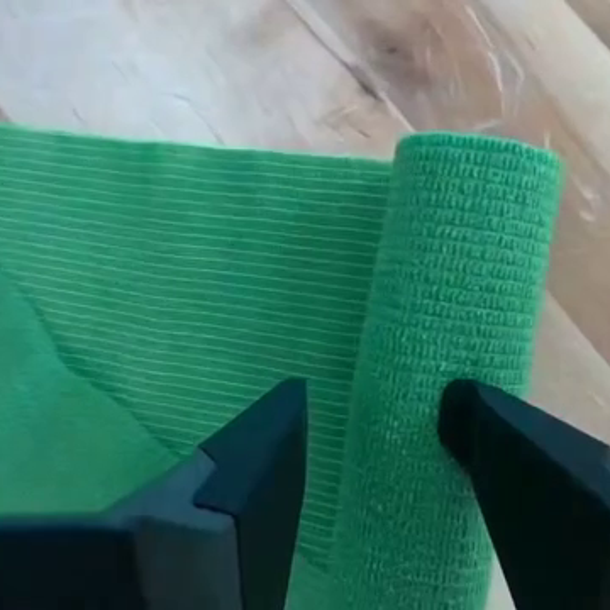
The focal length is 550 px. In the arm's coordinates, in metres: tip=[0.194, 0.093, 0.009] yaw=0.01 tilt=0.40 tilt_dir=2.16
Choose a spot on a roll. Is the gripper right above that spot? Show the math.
Roll: at (439, 354)
Spot straight below the gripper: (392, 399)
Error right in the image ≈ 0.009 m
Error up in the image ≈ 0.009 m
Image right, in the arm's axes = (cos(yaw), sin(yaw)) = (cos(0.01), sin(0.01)) = (1.000, 0.010)
Image up, in the arm's axes = (-sin(yaw), cos(yaw)) = (-0.010, 1.000)
Move = error right × image right + error up × image up = 0.009 × (1.000, 0.010) + 0.009 × (-0.010, 1.000) = (0.009, 0.009) m
New position = tip + move = (0.194, 0.093) + (0.009, 0.009) = (0.203, 0.102) m
Length of the move = √(0.009² + 0.009²) = 0.013 m
Lined up (within 0.02 m)? 0.013 < 0.02, so yes
